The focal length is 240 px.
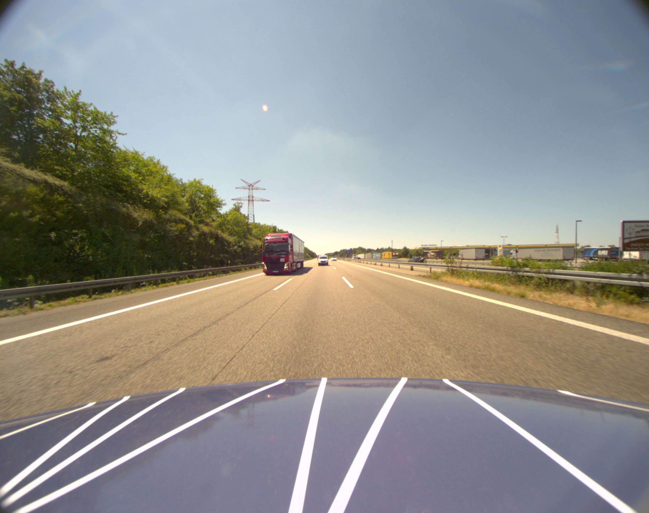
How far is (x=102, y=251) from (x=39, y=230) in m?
2.61

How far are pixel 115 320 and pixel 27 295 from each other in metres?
3.91

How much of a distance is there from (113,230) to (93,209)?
1.50 m

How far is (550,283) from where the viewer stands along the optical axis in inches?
351

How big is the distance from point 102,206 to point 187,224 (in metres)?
9.20

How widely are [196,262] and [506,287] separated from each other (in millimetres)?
24008

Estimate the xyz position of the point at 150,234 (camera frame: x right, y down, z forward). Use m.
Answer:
(-12.82, -1.64, 17.41)

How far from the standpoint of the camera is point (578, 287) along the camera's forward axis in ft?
25.8

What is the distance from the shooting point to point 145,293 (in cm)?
1209

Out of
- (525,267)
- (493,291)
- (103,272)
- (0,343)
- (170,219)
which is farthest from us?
(170,219)

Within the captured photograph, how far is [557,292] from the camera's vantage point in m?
8.20

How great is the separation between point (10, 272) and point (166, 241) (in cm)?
953

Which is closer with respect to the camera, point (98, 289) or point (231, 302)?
point (231, 302)

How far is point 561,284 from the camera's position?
8426 mm

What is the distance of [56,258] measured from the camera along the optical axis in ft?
35.6

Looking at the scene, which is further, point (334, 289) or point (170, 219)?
point (170, 219)

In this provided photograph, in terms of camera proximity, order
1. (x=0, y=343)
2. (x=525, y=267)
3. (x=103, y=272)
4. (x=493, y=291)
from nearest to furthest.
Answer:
(x=0, y=343) < (x=493, y=291) < (x=525, y=267) < (x=103, y=272)

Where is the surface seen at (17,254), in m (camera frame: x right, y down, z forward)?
(-12.75, -0.08, 9.80)

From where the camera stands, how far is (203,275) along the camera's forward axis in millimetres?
22169

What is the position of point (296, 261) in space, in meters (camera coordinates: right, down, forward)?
(-3.05, 0.60, 25.45)

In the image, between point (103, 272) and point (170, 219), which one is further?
point (170, 219)

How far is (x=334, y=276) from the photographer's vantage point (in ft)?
62.8

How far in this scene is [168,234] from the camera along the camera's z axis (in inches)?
779
